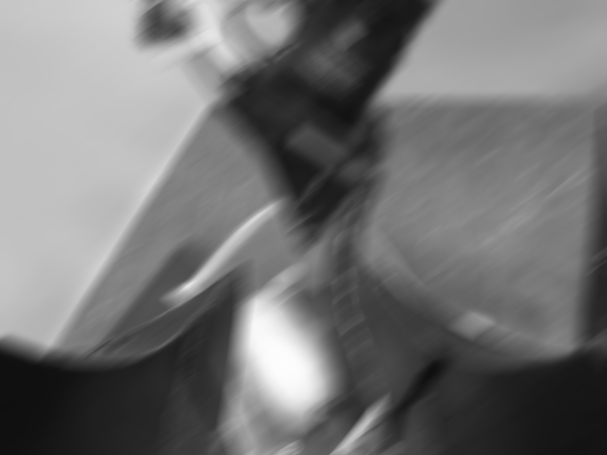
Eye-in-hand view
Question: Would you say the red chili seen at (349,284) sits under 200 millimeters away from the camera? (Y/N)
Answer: N.

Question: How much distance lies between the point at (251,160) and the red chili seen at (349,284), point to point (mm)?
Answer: 484

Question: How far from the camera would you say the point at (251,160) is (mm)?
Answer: 675

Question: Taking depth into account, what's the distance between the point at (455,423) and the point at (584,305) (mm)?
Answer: 411

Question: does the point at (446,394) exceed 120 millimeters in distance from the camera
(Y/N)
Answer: N.

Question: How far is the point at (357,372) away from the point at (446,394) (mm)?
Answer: 173

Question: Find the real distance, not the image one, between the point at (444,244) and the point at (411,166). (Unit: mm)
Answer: 137

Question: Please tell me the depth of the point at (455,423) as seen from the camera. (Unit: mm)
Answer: 61

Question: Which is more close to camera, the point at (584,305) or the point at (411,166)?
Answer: point at (584,305)

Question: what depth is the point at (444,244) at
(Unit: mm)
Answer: 463

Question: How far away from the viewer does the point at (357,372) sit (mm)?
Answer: 224

